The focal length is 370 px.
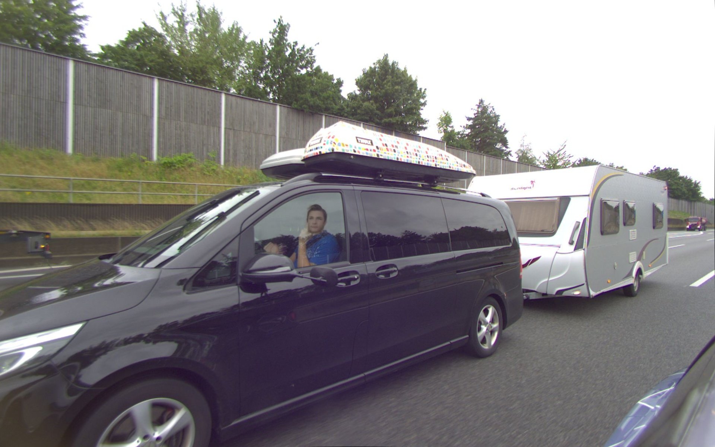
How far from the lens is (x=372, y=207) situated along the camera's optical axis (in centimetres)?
348

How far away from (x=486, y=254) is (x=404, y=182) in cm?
137

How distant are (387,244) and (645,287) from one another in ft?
27.1

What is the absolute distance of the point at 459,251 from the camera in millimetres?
3686

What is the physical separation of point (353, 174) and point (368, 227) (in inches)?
26.4

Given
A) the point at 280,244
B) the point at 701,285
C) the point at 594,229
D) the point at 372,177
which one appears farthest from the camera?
the point at 701,285

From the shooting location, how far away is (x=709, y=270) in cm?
1133

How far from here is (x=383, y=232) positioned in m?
3.41

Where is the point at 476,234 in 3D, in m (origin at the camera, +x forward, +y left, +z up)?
(3.89, -1.31, -0.15)

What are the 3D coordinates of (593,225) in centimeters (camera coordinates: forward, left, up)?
(577, -376, -10)

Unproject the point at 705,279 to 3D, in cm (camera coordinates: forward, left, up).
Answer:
(965, -922, -151)

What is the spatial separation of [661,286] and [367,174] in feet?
28.6

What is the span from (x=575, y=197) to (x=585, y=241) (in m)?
0.77

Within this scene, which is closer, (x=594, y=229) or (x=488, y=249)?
(x=488, y=249)

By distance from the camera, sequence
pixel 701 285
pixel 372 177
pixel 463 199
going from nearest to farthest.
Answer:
pixel 372 177 → pixel 463 199 → pixel 701 285

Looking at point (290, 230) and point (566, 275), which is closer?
point (290, 230)

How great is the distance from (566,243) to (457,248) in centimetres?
330

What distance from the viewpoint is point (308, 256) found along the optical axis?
4.03 metres

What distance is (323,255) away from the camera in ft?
13.3

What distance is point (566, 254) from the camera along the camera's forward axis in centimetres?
594

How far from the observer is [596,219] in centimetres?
584

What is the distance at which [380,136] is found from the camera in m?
3.44

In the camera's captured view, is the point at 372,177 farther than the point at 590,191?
No
